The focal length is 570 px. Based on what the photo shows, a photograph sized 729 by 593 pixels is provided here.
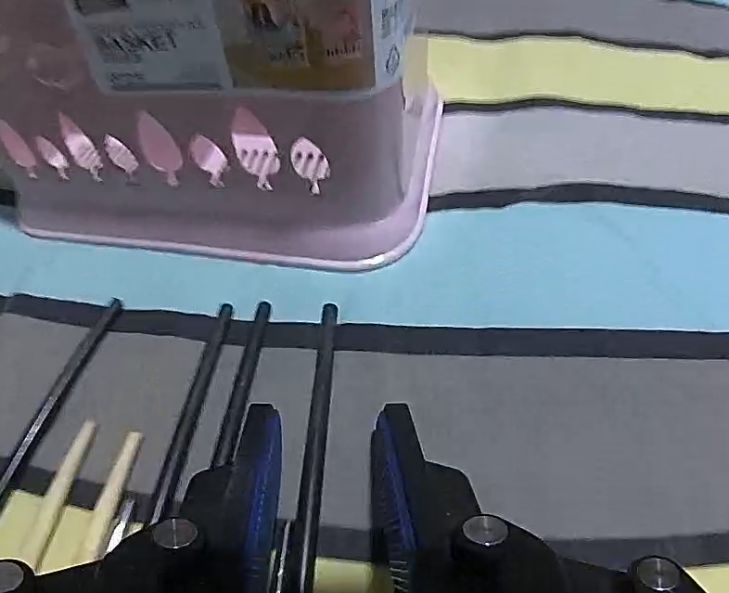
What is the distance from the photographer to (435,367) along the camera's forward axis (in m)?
0.136

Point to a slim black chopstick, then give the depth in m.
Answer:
(323, 392), 0.135 m

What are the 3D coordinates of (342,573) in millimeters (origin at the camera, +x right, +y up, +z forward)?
(-4, -58, 110)

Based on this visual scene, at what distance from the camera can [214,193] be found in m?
0.150

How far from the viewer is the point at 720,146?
0.562ft

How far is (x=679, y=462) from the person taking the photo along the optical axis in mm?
114

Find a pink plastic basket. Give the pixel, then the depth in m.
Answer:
(198, 48), 0.111 m

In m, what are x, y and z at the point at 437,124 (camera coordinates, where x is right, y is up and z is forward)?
(0.025, 0.058, 0.189)

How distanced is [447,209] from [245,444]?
9.5 cm

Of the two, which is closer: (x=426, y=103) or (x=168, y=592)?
(x=168, y=592)

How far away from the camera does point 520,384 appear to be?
0.131 meters

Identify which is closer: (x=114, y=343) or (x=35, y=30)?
(x=35, y=30)

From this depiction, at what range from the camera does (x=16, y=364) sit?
0.474 feet

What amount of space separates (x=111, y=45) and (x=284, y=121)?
0.147 feet

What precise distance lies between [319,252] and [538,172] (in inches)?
2.91

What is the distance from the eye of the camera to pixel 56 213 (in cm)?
17.0

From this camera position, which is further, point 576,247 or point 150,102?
point 576,247

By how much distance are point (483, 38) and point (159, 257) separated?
16.1 cm

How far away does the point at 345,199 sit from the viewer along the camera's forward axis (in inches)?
5.68
